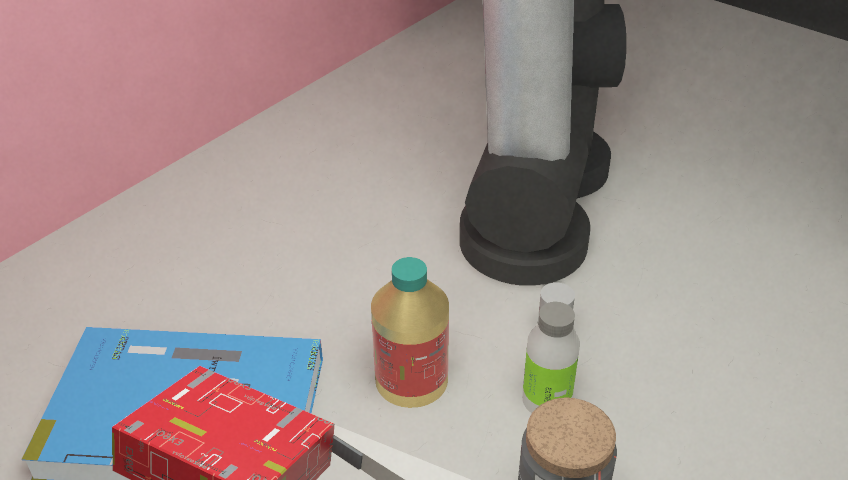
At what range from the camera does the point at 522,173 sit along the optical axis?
2.947 feet

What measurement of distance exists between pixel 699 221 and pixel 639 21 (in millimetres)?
480

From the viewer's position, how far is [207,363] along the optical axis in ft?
2.823

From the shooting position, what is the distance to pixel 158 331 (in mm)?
892

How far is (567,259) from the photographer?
0.967 metres

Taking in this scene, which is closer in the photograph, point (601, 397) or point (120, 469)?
point (120, 469)

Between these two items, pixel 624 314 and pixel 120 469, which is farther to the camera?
pixel 624 314

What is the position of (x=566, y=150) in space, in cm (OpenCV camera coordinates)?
(14.1, -8.9, 92.8)

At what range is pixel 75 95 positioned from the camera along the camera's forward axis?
100.1 cm

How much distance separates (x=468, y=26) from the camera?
1.416 metres

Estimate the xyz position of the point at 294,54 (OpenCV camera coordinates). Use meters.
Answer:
(-0.171, -0.246, 1.242)

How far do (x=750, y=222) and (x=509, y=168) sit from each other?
0.330 metres

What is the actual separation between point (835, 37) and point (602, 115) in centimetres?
42.6

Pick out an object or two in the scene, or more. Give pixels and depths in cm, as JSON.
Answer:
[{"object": "jar", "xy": [568, 442], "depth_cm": 68.6}]

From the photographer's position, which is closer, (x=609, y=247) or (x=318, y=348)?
(x=318, y=348)

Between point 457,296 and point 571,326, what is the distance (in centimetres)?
20.1

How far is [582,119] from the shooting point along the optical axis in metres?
1.048

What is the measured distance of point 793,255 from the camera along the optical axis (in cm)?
101.3
